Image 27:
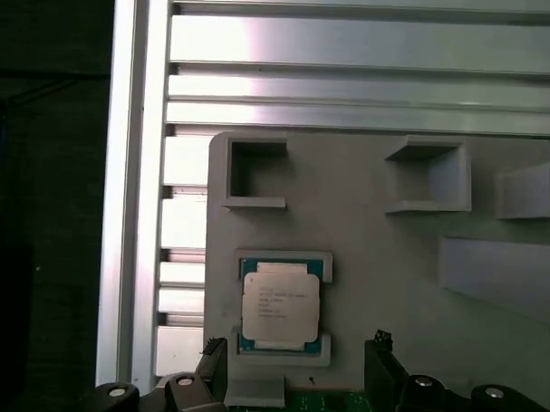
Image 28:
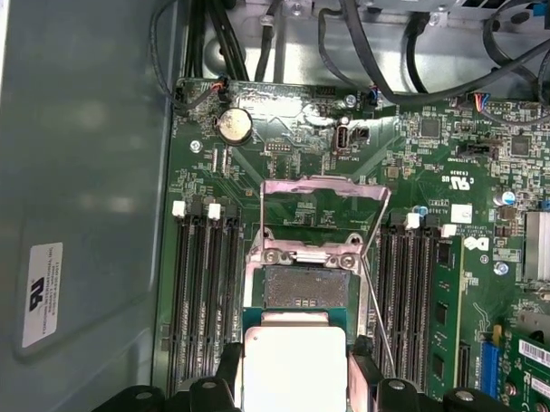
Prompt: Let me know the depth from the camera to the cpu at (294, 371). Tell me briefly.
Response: I'd estimate 14.8 cm.

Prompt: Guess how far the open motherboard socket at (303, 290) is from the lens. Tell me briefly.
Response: The depth is 21.6 cm.

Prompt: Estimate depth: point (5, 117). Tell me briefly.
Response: 7.9 cm, roughly.

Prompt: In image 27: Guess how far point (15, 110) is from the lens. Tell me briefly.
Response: 109.2 cm or so.

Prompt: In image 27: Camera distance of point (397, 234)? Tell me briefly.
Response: 21.7 cm from the camera.

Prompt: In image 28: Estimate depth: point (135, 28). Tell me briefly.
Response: About 16.3 cm.

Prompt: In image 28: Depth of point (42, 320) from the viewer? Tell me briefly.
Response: It's about 11.1 cm away.

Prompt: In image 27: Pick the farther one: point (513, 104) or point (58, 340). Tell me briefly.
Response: That would be point (58, 340).

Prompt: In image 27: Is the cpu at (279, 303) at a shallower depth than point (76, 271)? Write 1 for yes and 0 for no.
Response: 1

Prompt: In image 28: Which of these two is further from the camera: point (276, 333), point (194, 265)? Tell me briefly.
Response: Point (194, 265) lies farther out.

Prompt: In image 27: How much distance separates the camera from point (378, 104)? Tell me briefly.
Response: About 22.8 cm from the camera.

